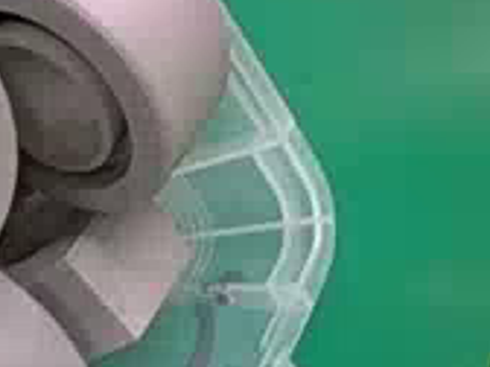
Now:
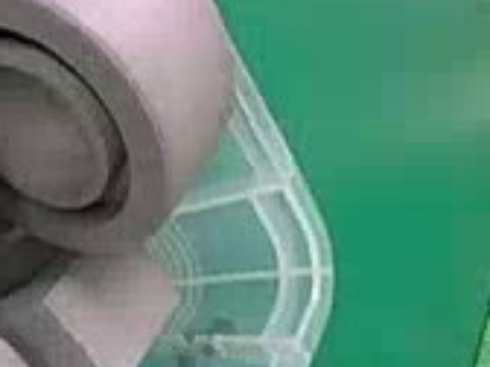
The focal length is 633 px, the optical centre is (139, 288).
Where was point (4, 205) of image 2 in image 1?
[24, 172]
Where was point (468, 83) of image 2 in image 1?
out of view
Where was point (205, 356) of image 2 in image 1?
[218, 304]
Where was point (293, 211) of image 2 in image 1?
[293, 164]
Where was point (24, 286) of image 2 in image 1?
[47, 245]
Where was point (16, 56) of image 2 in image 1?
[22, 37]
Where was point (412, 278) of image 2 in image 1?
[441, 225]
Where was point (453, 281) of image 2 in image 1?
[486, 226]
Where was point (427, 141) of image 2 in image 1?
[456, 85]
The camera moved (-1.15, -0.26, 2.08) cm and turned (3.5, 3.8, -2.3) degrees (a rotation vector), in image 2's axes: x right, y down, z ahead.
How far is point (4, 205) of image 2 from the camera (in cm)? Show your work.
In image 1: (24, 172)
Lens distortion: small
Without the rotation = (24, 172) rotated by (-3.5, -3.8, 2.3) degrees = (-15, 205)
Parallax in x = -15 - 4 = -19 px
Pixels from centre = -15 - 139 = -154 px
Depth = (focal length * move right - pixels from centre * move ahead) / parallax = (633 * (-1.15) - (-154) * 2.08) / (-19) = (-727.95 - (-320.32)) / (-19) = -407.63 / (-19) = 21.5 cm
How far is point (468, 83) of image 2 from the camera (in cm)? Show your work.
In image 1: out of view, so can't triangulate
Estimated depth ≈ 78.2 cm
